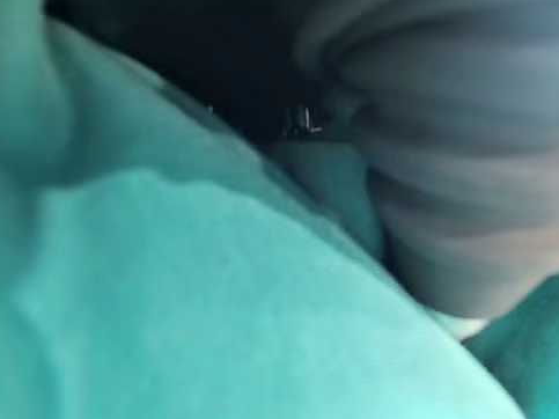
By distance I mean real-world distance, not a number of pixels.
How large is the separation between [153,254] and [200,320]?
16 mm

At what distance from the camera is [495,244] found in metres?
0.063

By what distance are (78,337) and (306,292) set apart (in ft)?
0.134

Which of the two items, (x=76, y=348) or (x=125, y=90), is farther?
(x=125, y=90)

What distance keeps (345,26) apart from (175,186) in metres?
0.045

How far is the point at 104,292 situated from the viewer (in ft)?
0.205

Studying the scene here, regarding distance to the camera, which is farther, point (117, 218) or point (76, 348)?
point (117, 218)

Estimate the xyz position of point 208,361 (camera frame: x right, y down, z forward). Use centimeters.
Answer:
(-1.2, 2.6, 5.9)

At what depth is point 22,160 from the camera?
63mm

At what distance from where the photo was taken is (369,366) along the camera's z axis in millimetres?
65

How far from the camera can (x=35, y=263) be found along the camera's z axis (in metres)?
0.047

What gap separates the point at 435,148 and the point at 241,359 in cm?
5.0

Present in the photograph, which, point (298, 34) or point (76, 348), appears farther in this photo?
point (298, 34)

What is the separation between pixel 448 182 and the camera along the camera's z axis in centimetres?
6.0

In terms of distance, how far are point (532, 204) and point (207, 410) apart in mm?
64

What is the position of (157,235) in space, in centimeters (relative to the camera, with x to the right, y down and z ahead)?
(-2.4, 0.5, 7.1)

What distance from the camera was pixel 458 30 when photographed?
5.2 cm

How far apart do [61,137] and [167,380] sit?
0.165 ft

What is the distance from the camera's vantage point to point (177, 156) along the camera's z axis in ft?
0.223

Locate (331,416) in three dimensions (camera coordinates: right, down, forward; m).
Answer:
(0.009, 0.035, 0.058)

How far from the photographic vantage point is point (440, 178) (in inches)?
2.38
